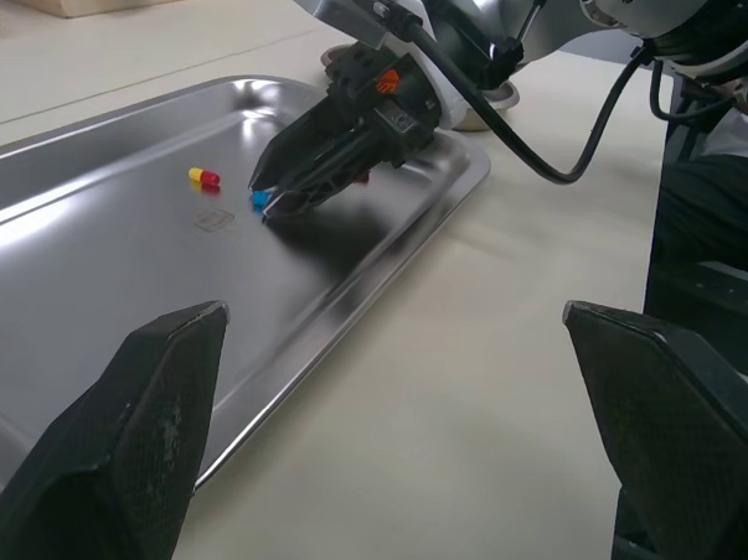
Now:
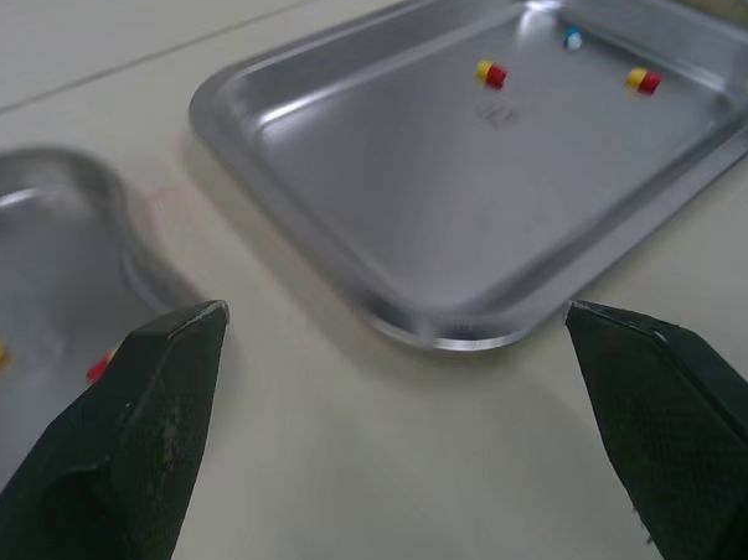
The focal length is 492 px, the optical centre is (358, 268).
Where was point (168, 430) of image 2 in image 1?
on the gripper
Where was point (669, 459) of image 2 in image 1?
on the gripper
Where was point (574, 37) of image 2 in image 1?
hidden
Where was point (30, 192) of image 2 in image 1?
out of view
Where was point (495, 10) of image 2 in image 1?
[216, 120]
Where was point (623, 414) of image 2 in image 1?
on the gripper
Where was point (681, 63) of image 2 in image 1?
hidden
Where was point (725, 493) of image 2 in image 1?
on the gripper
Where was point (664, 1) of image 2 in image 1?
hidden
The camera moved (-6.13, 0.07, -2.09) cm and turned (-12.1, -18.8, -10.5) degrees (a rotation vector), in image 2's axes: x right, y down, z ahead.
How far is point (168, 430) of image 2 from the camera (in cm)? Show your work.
Same point in image 1: it moves with the camera, so can't triangulate
Depth by eye ≈ 7.0 cm
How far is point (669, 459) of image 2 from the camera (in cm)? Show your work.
Same point in image 1: it moves with the camera, so can't triangulate
Depth by eye ≈ 7.0 cm
